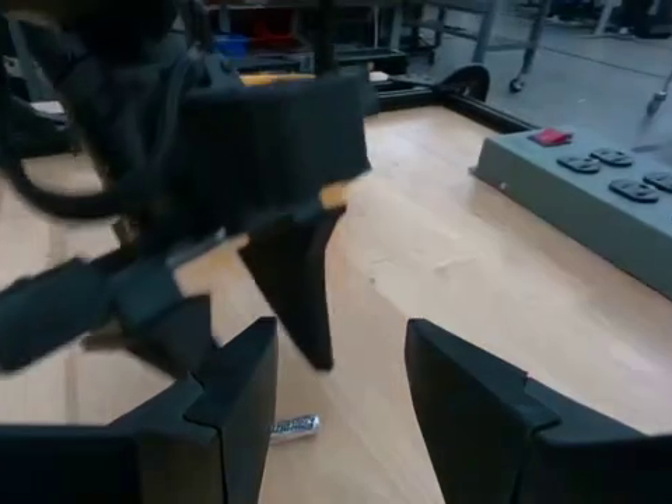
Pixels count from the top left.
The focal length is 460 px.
Q: The spot at x=508, y=462 and the spot at x=370, y=465: which is further from the camera?
A: the spot at x=370, y=465
Q: The spot at x=216, y=423 and the battery near x=297, y=429: which is further from the camera?
A: the battery near x=297, y=429
Q: The spot at x=472, y=314 and the spot at x=312, y=296: which is further from the camera?
A: the spot at x=472, y=314
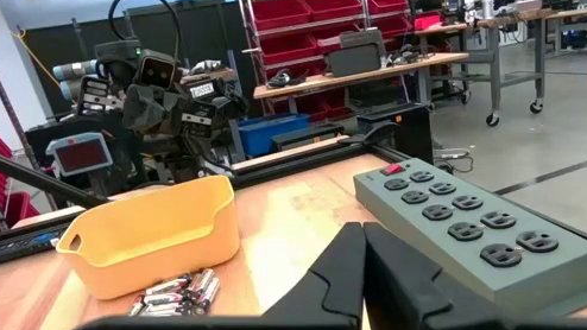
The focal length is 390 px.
Q: The spot at x=391, y=63 and the spot at x=311, y=8: which is further from the camera?
A: the spot at x=311, y=8
Q: The spot at x=12, y=113 and the spot at x=277, y=17: which is further from the camera?
A: the spot at x=277, y=17
Q: The spot at x=585, y=141 and the spot at x=409, y=33: which is further from the camera?
A: the spot at x=409, y=33
